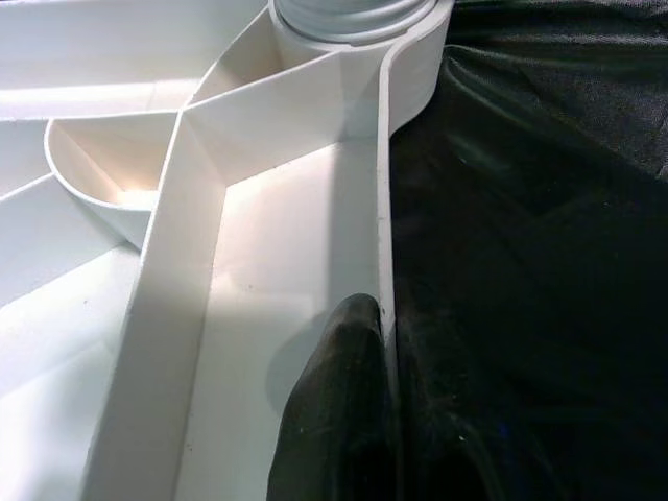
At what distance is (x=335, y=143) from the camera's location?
0.455 feet

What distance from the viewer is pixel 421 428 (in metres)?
0.061

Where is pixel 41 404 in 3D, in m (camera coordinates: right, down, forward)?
(-0.086, 0.045, 0.121)

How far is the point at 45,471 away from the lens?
11.0cm

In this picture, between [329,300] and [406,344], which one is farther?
[329,300]

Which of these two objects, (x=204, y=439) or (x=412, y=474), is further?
(x=204, y=439)

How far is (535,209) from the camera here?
12.9 cm

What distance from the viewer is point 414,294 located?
0.082 m

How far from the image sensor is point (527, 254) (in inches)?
4.78

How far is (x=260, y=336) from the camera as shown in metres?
0.128

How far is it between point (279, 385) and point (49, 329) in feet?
0.261

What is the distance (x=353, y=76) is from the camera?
127 millimetres

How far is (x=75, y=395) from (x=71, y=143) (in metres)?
0.092

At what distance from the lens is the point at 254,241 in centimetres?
14.9

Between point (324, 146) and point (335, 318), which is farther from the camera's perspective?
point (324, 146)

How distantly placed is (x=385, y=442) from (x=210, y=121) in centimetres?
12.6

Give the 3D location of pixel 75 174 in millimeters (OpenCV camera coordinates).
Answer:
(-97, -28, 153)

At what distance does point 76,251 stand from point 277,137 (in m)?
0.083

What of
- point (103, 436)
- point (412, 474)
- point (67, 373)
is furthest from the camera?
point (67, 373)

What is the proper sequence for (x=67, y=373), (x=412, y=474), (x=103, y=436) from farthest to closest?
(x=67, y=373) > (x=103, y=436) > (x=412, y=474)

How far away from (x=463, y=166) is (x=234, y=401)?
4.08 inches

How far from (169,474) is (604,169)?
15.6cm

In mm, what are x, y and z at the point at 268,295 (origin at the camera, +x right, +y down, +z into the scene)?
(-22, 15, 136)
